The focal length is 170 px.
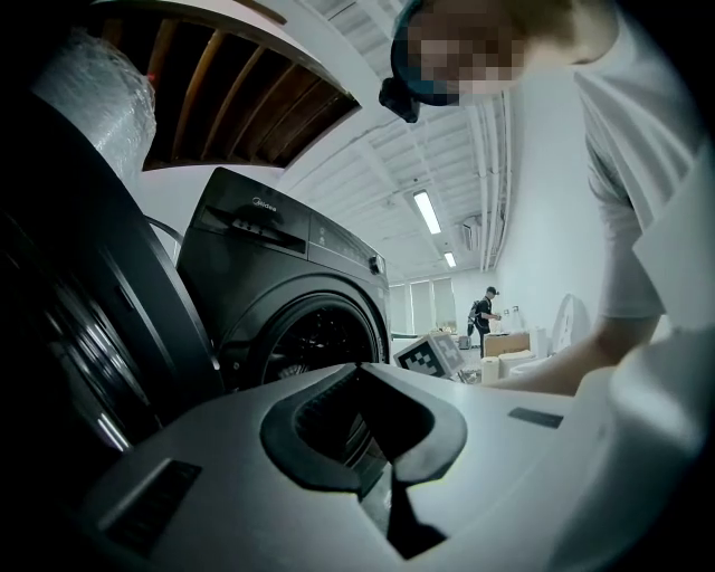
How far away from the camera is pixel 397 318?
5.432 metres

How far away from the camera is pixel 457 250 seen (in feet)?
14.065

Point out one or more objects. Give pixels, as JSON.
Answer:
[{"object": "person", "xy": [486, 310]}]

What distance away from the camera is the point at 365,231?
142.49 inches

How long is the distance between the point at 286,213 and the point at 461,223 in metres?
3.836

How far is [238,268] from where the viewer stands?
0.223 m

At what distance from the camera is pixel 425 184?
6.947 feet

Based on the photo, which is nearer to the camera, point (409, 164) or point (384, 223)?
point (409, 164)

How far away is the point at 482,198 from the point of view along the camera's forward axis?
1.961 m

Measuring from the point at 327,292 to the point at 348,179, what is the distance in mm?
2403

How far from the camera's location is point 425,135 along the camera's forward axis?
1.475 m

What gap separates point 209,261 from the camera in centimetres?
19.1

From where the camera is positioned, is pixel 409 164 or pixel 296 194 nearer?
pixel 409 164

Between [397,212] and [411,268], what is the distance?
248.3 centimetres

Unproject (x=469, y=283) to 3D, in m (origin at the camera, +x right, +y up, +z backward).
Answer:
(3.485, 0.015, -4.566)

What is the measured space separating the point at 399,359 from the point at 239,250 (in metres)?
0.293

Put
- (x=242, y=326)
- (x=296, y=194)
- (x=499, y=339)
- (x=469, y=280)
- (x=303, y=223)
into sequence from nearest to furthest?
(x=242, y=326) < (x=303, y=223) < (x=499, y=339) < (x=296, y=194) < (x=469, y=280)

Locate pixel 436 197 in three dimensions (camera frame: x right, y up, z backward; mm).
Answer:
(1285, 1377, -2358)
